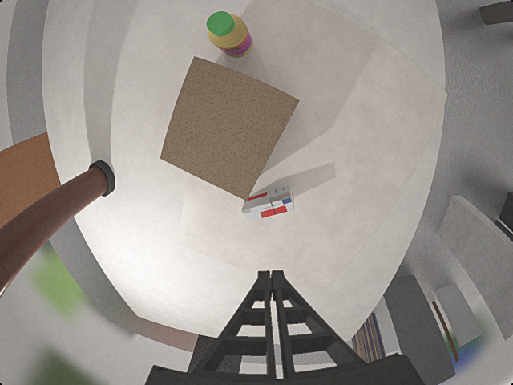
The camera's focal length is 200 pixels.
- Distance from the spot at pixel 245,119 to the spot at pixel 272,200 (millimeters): 139
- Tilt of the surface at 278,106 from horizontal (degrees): 0
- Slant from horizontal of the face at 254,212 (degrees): 1
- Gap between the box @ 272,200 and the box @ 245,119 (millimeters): 29
